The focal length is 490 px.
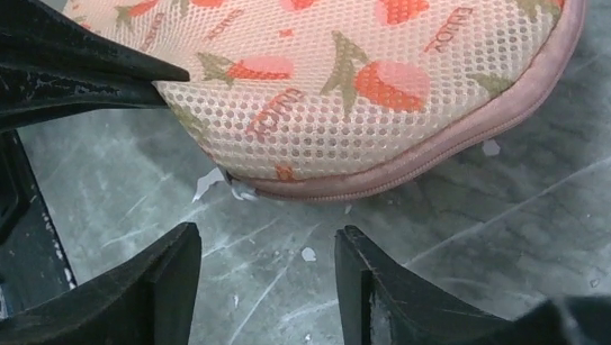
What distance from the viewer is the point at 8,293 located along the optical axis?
35.2cm

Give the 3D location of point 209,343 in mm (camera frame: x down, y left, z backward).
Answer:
(87, 49, -246)

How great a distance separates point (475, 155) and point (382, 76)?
0.081 m

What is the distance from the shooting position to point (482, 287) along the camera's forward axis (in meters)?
0.189

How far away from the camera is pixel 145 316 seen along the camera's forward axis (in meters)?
0.090

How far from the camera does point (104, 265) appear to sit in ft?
1.018

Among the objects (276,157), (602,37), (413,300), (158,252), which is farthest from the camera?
(602,37)

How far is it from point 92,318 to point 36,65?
8.2cm

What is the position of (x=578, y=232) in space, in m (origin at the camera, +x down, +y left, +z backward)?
(0.021, -0.098, -0.179)

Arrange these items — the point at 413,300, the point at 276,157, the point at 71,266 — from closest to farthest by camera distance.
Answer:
1. the point at 413,300
2. the point at 276,157
3. the point at 71,266

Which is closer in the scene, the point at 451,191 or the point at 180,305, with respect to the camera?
the point at 180,305

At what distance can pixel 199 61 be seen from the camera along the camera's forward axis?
0.175 m

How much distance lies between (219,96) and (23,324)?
9.3cm

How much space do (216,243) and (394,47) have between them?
15.7 cm

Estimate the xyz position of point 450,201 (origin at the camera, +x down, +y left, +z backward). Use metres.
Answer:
(0.012, -0.061, -0.207)

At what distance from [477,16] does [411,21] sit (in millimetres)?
20

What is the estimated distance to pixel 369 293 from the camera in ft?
0.303

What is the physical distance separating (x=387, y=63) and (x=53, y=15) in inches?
3.75

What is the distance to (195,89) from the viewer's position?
0.154 metres

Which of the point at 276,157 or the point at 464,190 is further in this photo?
the point at 464,190

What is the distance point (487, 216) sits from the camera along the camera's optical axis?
197 mm

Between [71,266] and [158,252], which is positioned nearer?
[158,252]

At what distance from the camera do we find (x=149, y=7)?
21.2 centimetres
